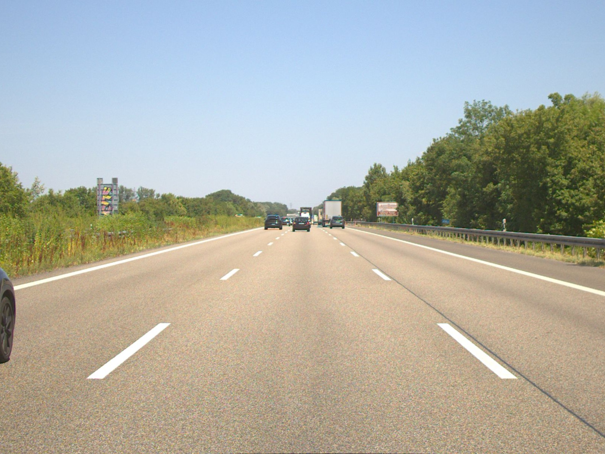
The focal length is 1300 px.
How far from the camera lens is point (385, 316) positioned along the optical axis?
1964cm

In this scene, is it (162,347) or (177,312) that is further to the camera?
(177,312)

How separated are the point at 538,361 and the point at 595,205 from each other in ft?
168

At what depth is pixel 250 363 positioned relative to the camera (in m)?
13.4

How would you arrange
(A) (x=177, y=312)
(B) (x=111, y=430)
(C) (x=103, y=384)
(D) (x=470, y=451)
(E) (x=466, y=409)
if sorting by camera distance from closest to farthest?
(D) (x=470, y=451)
(B) (x=111, y=430)
(E) (x=466, y=409)
(C) (x=103, y=384)
(A) (x=177, y=312)

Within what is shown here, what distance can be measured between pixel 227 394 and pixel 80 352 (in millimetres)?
3763

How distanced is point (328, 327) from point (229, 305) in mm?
4044

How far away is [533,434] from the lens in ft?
29.9

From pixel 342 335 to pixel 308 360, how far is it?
288 cm

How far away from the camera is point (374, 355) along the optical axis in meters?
14.2

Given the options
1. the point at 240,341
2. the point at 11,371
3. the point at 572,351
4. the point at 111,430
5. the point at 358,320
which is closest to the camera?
the point at 111,430

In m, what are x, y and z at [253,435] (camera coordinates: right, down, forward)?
(-0.34, 1.45, 9.09)

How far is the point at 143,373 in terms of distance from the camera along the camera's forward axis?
12480 millimetres

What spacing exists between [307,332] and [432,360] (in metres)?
3.45

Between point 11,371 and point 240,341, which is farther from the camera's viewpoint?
point 240,341

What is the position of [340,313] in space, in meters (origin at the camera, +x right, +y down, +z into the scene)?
(0.59, 1.33, 20.10)

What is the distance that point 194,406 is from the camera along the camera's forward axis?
1042 cm

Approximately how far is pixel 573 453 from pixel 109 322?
10784 mm

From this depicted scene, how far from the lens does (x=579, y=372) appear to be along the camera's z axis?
12.8m

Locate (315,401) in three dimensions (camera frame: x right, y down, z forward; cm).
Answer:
(11, 143, 1069)

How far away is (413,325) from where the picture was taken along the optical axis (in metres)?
18.0

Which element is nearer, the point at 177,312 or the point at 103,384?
the point at 103,384

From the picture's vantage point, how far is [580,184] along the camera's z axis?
66.0 m
